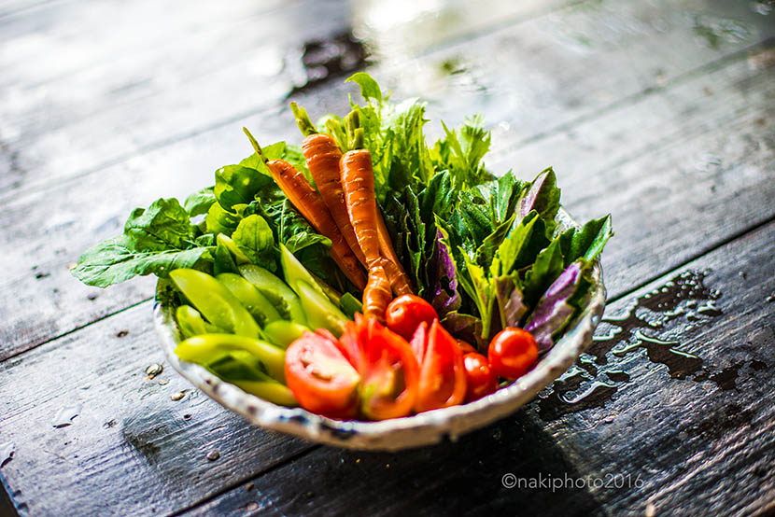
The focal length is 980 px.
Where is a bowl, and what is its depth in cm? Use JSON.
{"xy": [396, 426], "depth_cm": 49.1}
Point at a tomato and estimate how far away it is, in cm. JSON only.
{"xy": [382, 369], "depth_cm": 52.4}
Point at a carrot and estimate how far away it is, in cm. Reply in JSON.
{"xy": [366, 223], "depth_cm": 63.2}
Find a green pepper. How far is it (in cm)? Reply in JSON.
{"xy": [230, 344], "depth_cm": 53.7}
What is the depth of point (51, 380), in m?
0.66
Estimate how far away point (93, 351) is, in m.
0.69
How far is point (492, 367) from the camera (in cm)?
54.5
